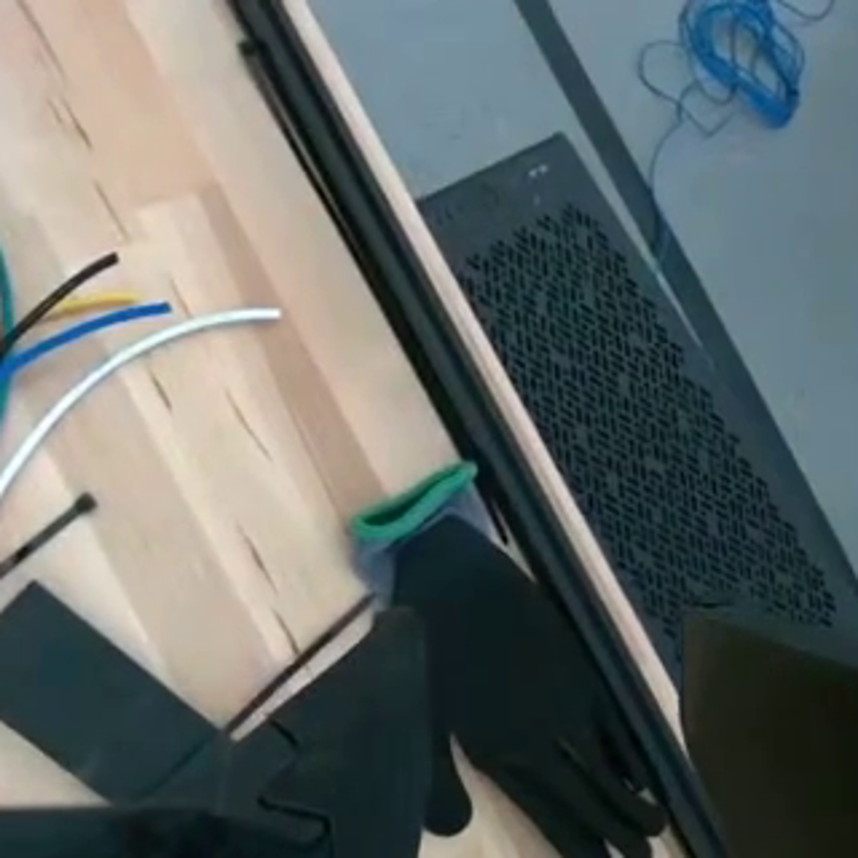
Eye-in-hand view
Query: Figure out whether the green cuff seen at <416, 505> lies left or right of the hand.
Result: left
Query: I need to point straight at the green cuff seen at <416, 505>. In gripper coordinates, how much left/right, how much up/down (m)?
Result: 0.037 to the left / 0.102 down
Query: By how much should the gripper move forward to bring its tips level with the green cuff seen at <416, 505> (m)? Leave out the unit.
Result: 0.296
